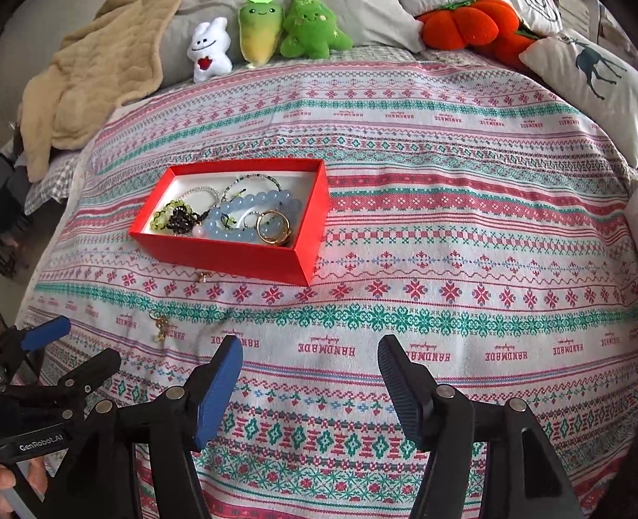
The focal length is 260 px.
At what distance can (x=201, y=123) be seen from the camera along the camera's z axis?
0.386m

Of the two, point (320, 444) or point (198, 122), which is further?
point (198, 122)

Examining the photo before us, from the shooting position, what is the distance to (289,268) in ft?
0.649

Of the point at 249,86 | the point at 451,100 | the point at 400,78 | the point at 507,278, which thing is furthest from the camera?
the point at 249,86

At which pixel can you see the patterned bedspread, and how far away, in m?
(448, 223), 0.220 m

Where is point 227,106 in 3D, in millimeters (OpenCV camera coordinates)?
(-156, -267, 382)

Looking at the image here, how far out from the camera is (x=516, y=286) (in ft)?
0.595

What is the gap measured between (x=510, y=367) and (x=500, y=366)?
0.033 feet

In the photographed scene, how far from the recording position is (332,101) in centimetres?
34.2

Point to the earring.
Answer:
(162, 326)

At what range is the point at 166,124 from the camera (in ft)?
1.321

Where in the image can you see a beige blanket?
(89, 69)

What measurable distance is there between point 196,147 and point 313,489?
0.423 m

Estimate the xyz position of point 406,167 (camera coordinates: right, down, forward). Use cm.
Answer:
(9.4, -10.0, 26.2)

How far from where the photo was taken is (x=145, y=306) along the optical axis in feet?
0.729

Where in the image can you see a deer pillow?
(594, 77)

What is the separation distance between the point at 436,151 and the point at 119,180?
494 mm

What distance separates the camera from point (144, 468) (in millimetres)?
124

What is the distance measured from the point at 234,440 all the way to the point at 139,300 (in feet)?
0.561

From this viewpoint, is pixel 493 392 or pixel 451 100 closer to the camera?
pixel 493 392

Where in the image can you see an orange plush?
(469, 22)

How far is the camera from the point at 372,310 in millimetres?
185
